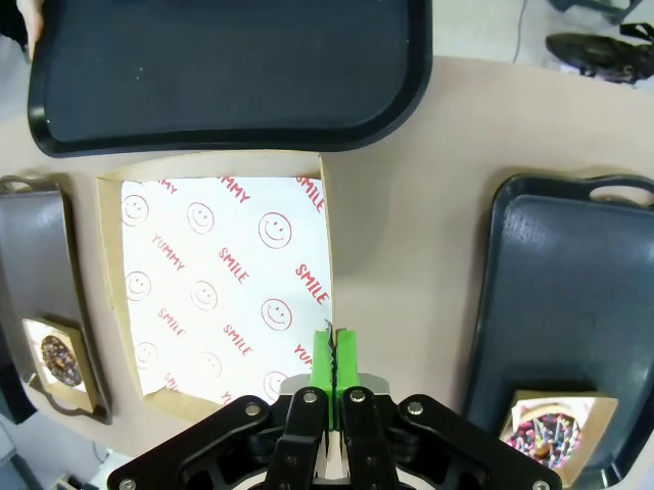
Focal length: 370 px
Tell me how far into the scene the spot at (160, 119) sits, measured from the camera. The depth is 0.332m.
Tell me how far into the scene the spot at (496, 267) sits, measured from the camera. The depth is 0.317m.
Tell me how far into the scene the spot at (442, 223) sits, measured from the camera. The depth is 0.324m.
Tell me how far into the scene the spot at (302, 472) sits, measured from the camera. The depth is 0.073m.
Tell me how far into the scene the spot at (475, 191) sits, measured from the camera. The depth is 0.311m.
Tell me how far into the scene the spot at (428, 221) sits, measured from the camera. The depth is 0.326m.
